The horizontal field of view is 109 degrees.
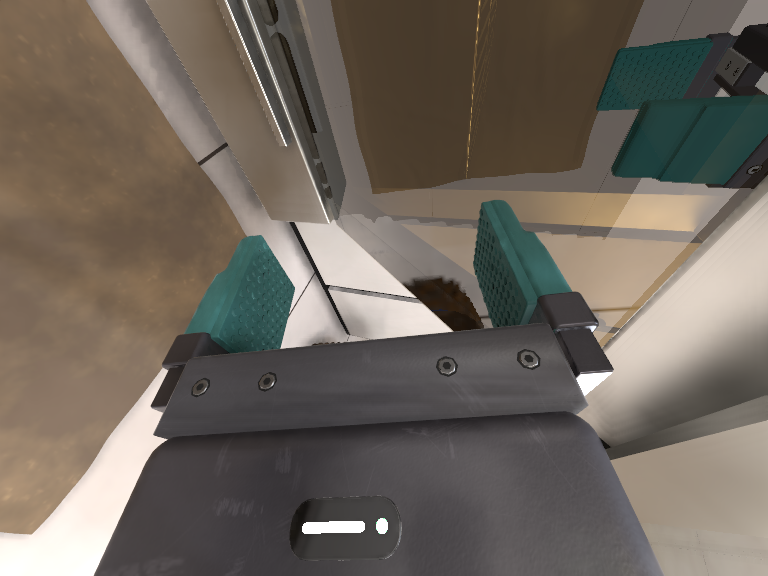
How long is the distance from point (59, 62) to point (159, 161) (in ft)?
0.41

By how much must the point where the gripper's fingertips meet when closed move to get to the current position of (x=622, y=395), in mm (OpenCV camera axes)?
(166, 90, 54)

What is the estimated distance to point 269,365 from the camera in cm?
6.9

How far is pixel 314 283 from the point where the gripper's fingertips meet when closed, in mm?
776

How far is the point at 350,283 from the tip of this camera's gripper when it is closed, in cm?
69.9

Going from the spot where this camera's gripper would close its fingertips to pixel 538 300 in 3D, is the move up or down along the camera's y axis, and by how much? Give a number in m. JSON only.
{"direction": "down", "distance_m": 0.021}

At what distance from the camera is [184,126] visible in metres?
0.45

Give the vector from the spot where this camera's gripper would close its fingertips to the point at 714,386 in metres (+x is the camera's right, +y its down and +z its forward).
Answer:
(0.167, 0.066, 0.004)

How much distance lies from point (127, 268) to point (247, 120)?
285mm

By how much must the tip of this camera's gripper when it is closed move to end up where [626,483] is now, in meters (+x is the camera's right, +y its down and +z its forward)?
(0.137, 0.125, 0.019)

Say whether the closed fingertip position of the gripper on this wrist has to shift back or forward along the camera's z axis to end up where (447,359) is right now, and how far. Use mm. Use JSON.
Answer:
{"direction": "back", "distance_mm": 68}

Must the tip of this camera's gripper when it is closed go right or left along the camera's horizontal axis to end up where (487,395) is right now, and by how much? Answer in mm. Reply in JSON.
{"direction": "right", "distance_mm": 26}

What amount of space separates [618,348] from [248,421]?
204 mm

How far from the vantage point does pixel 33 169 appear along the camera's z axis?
11.89 inches

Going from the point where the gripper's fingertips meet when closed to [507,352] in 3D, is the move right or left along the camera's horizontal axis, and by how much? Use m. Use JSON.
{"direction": "right", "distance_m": 0.032}

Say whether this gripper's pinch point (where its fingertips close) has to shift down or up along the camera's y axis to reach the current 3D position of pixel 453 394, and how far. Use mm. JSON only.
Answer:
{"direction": "down", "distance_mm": 40}

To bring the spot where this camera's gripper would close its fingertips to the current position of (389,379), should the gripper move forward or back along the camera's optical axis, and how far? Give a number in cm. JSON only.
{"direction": "back", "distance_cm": 6.8}

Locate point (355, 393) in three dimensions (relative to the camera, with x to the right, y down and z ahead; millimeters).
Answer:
(-6, 24, 61)

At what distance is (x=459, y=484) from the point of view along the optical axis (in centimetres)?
4.7

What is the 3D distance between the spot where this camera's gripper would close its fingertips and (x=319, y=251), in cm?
64.6
